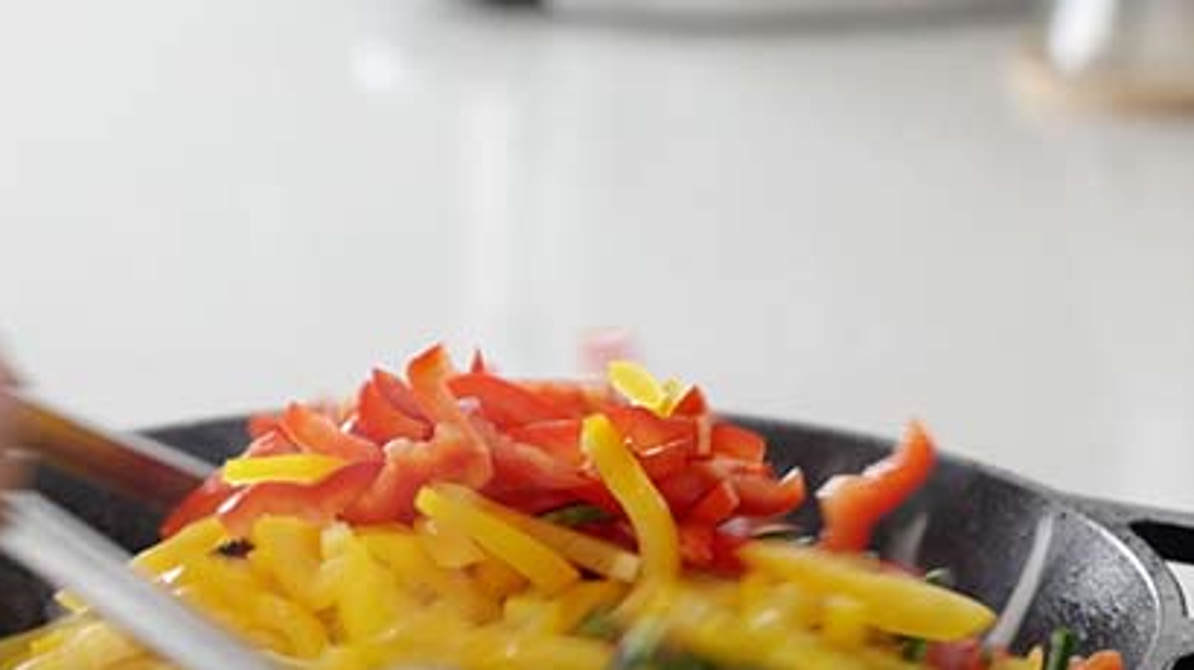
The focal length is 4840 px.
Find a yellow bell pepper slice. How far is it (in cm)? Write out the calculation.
Position in the image: (875, 592)
Endpoints: (741, 549), (985, 627)
Size in the image = √((985 − 741)² + (627 − 549)²) = 256 px
Real size ≈ 6.1 cm
Depth = focal length × real size / size in the image = 4840 × 6.1 / 256 = 115.3 cm
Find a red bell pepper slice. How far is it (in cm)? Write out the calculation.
Position in the image: (420, 473)
Endpoints: (345, 517), (479, 441)
Size in the image = √((479 − 345)² + (517 − 441)²) = 154 px
Real size ≈ 3.7 cm
Depth = focal length × real size / size in the image = 4840 × 3.7 / 154 = 116.3 cm
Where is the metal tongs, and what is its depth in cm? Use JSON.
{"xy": [211, 653], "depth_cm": 109.0}
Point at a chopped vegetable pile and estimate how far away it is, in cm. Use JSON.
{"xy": [525, 619], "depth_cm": 113.4}
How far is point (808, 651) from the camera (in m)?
1.110
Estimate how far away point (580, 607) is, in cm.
114.1
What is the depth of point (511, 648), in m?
1.122
